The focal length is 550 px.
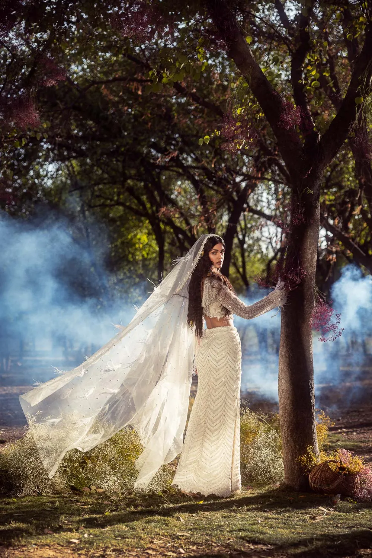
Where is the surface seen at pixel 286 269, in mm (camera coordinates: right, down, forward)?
(1060, -98, 5770)

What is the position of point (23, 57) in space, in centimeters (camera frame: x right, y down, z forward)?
(-219, -300, 737)

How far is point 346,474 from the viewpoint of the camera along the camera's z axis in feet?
18.2

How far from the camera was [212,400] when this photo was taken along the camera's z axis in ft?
19.1

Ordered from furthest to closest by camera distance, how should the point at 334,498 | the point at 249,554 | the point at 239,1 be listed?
the point at 239,1
the point at 334,498
the point at 249,554

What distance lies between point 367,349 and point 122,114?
16628 millimetres

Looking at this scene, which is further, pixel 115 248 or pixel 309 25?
pixel 115 248

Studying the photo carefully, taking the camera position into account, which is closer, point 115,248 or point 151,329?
point 151,329

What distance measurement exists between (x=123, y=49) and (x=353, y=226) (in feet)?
38.4

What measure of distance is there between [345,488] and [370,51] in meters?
4.57

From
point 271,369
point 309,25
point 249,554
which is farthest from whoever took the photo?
point 271,369

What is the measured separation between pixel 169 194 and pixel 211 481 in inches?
607

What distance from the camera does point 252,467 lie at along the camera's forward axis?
6.49 meters

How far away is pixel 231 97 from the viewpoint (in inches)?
273

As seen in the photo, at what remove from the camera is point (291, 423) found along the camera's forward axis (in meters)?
5.78

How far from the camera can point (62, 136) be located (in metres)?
14.7

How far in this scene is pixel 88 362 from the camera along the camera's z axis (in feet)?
19.7

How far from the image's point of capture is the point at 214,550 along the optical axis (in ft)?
13.2

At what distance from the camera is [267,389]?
614 inches

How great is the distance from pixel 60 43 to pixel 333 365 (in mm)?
18056

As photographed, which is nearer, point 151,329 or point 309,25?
point 151,329

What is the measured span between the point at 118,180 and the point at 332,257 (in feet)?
24.1

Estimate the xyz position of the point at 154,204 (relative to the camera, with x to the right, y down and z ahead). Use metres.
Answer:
(-1.04, -2.48, 18.28)
